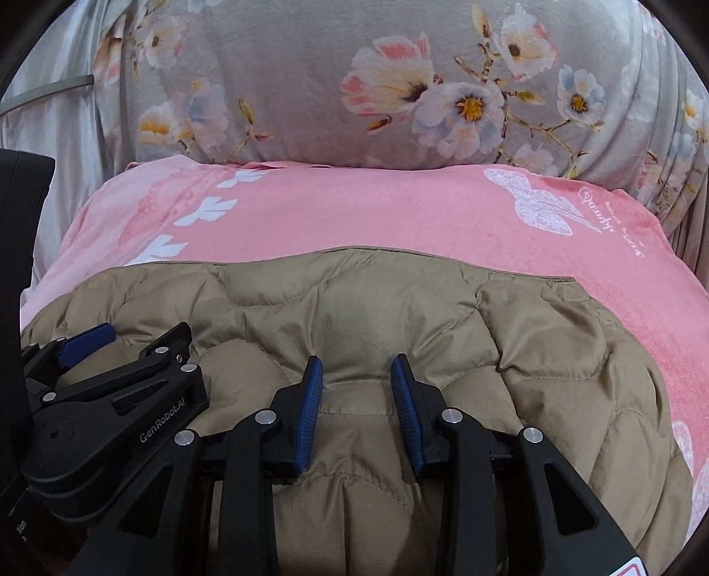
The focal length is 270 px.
does the camera sit more than 26 cm from the surface at x=512, y=158
yes
Which is nearest the camera out of the surface at x=383, y=462 and the surface at x=330, y=111?
the surface at x=383, y=462
What depth would a depth sensor at the camera report for the surface at x=237, y=160?
approximately 57.4 cm
How much is the distance from the surface at x=163, y=386 to the surface at x=456, y=437?
approximately 9.9 cm
How much distance lies between the surface at x=330, y=111 and the surface at x=512, y=158, point to point?
approximately 43.5 cm
Which is closer: the surface at x=163, y=386, the surface at x=212, y=197?
the surface at x=163, y=386
Between the surface at x=383, y=462 and the surface at x=212, y=197, how far is it?
approximately 53.6 cm
